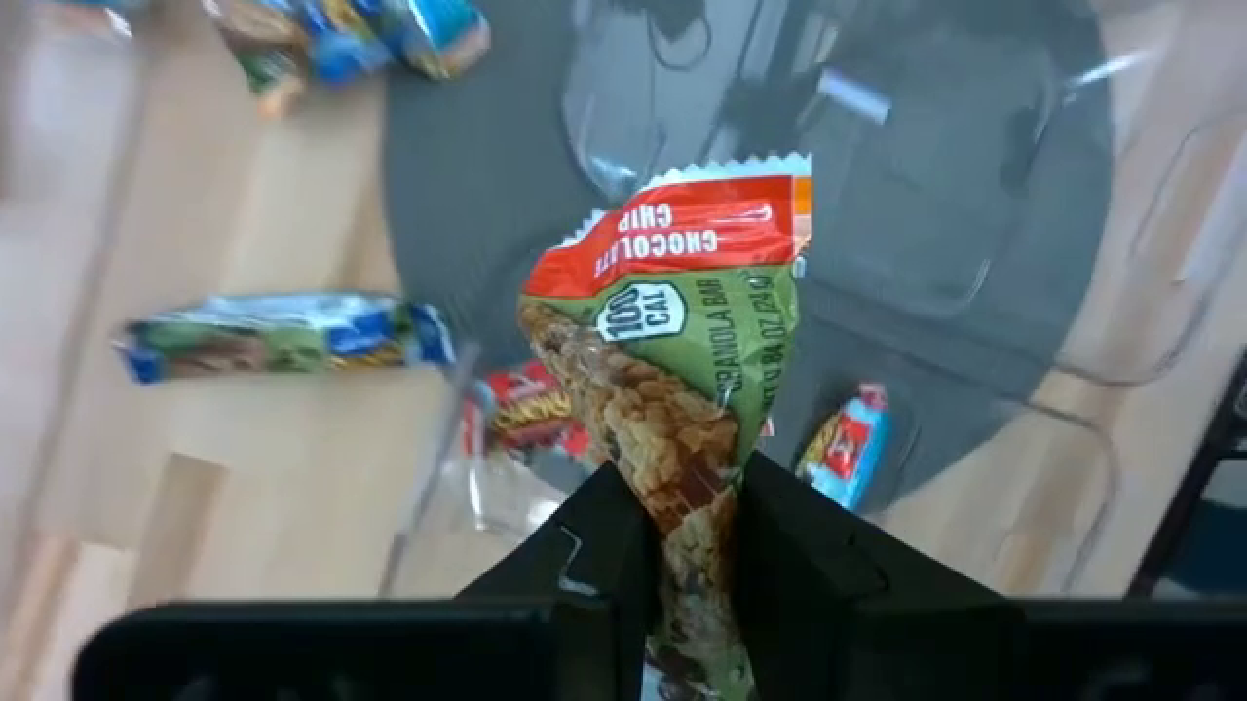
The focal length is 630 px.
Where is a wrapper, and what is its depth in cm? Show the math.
Pixel: (340, 330)
Endpoints: (281, 296), (285, 370)
Size in the image = sqrt((285 - 281)^2 + (370 - 296)^2) = 74 px
True size ≈ 3.3 cm
Distance = focal length * true size / size in the image = 630 * 3.3 / 74 = 28.1 cm
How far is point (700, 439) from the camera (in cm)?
7.6
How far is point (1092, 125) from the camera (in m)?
0.33
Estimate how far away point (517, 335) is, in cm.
30.0
